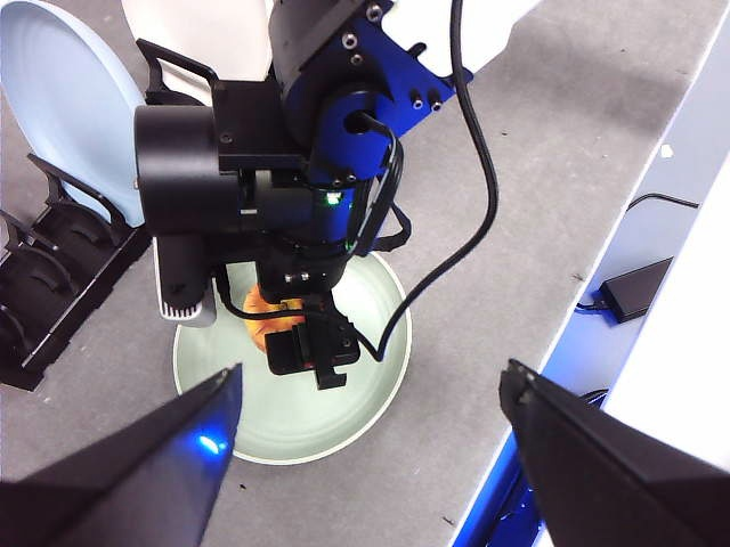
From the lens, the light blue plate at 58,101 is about forty-eight centimetres away.
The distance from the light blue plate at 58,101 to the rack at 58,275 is sixteen centimetres.
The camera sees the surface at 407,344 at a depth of forty-two centimetres.
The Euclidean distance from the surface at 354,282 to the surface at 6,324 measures thirty-two centimetres.
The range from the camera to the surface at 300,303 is thirty-four centimetres.
